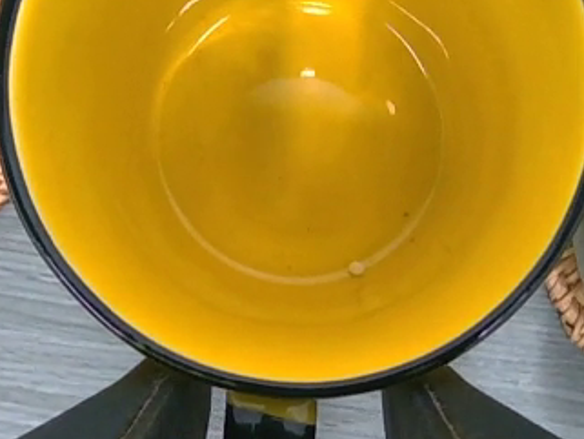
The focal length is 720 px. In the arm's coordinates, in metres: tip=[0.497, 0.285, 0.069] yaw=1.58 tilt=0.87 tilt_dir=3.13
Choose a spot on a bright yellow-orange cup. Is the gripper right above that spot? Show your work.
Bright yellow-orange cup: at (301, 77)
Where the gripper would land: (294, 343)
Error right in the image ~ 0.002 m
Error up in the image ~ 0.056 m
Image right, in the arm's axes = (cos(yaw), sin(yaw)) = (cos(1.58), sin(1.58)) = (-0.009, 1.000)
Image up, in the arm's axes = (-sin(yaw), cos(yaw)) = (-1.000, -0.009)
Move = error right * image right + error up * image up = 0.002 * (-0.009, 1.000) + 0.056 * (-1.000, -0.009) = (-0.056, 0.001) m
New position = tip + move = (0.497, 0.285) + (-0.056, 0.001) = (0.441, 0.286) m
Distance to move = sqrt((-0.056)**2 + 0.001**2) = 0.056 m
Lined up (within 0.02 m)? 0.056 >= 0.02, so no
